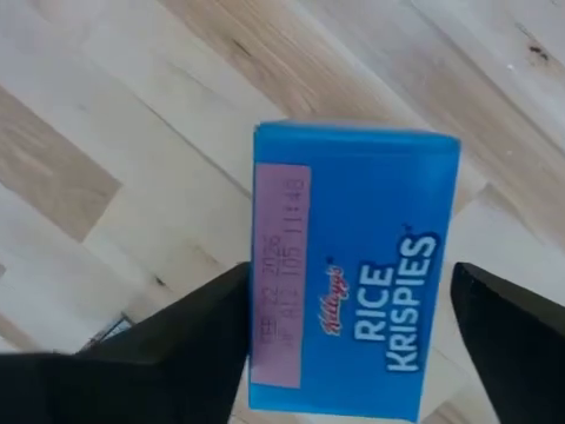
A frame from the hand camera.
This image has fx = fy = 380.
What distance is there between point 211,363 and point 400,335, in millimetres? 41 millimetres.
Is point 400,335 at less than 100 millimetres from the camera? Yes.
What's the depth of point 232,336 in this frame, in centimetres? 8.7 centimetres.
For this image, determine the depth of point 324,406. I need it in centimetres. 8.9 centimetres.
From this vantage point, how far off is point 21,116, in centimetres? 21.6 centimetres.
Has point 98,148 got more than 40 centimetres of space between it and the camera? No.
